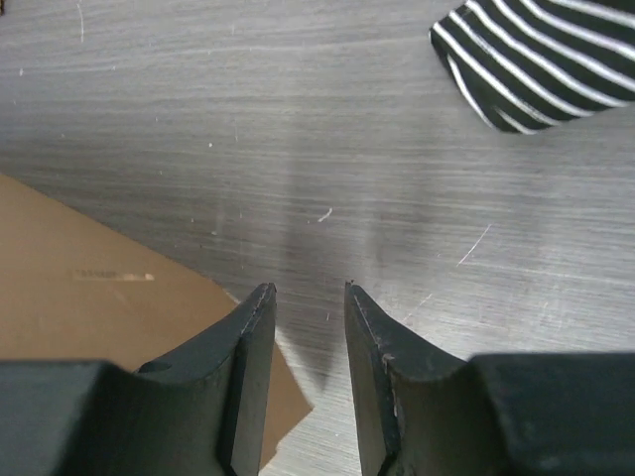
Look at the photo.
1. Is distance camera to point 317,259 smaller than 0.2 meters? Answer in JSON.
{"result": false}
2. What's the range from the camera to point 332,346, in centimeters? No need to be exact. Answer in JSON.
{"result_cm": 26}
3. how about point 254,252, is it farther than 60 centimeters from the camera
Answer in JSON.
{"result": false}
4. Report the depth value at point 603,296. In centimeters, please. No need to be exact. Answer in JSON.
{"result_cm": 20}
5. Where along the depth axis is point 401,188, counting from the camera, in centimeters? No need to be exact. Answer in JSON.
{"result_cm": 24}
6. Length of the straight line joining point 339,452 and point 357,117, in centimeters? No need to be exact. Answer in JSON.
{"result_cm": 23}
